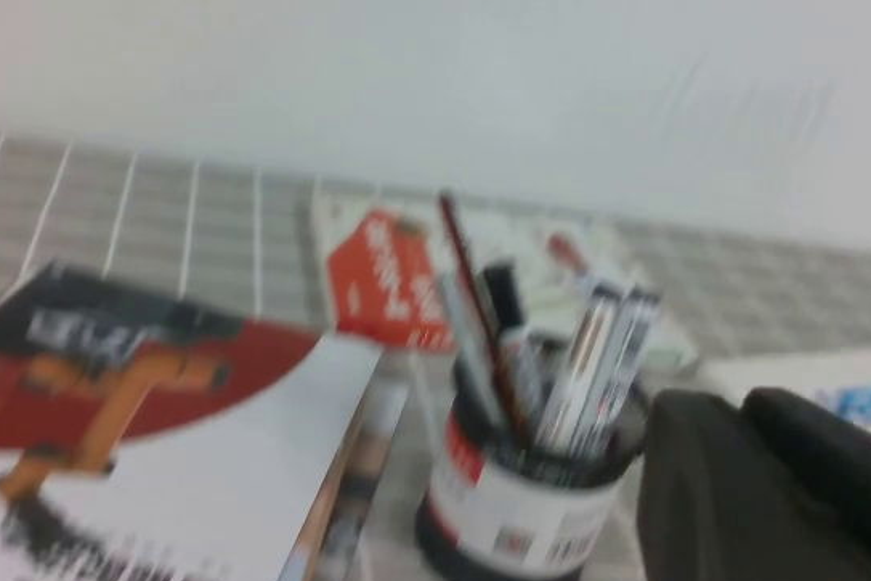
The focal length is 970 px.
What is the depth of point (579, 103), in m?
0.764
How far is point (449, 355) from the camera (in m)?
0.609
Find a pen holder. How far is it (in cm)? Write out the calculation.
Pixel: (510, 517)
Edges: (435, 463), (611, 507)
Span in the image = √((611 − 435)² + (507 − 463)²) = 181 px
True span ≈ 7.8 cm
Depth = focal length × true span / span in the image = 970 × 7.8 / 181 = 41.8 cm
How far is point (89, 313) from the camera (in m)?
0.564
